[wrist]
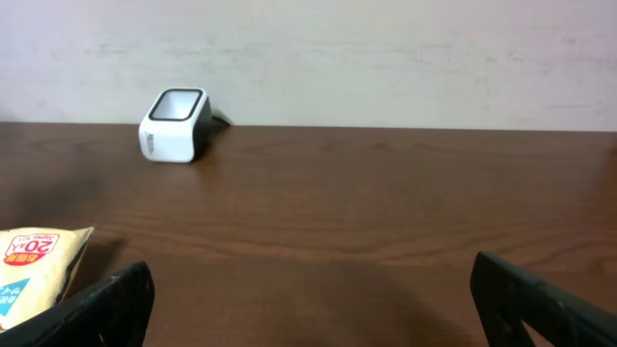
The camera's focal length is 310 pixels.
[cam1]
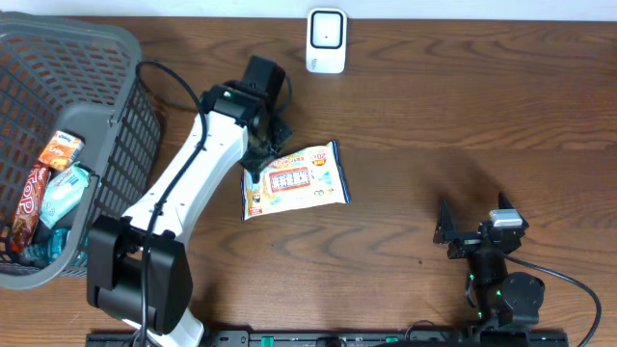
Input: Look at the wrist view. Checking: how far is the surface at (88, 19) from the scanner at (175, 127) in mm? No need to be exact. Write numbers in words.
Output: two hundred eighty-one millimetres
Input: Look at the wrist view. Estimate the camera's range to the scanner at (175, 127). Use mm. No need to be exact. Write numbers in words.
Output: four hundred sixty-seven millimetres
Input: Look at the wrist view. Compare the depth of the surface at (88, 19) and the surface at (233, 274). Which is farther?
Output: the surface at (88, 19)
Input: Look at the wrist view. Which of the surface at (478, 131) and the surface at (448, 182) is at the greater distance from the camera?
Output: the surface at (478, 131)
